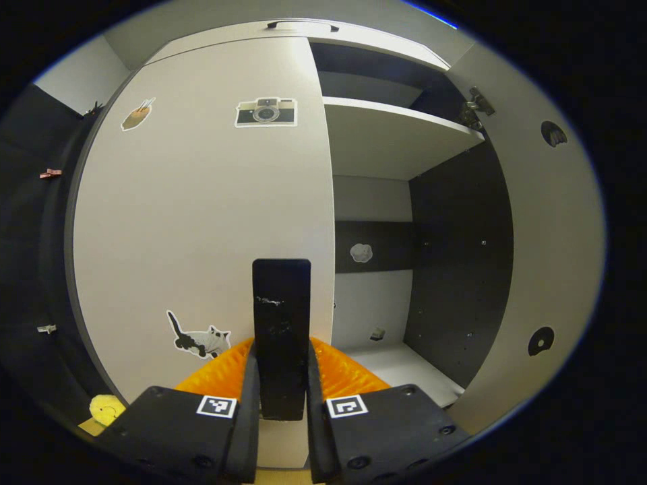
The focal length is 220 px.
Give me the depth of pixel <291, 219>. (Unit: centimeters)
~14.4 centimeters
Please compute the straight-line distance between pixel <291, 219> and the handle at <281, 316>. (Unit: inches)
~2.8 inches
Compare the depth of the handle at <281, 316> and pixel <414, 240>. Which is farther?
pixel <414, 240>
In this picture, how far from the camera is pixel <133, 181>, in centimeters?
~12.3 centimeters
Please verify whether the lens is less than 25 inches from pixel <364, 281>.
yes
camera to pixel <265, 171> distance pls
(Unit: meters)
~0.142 meters
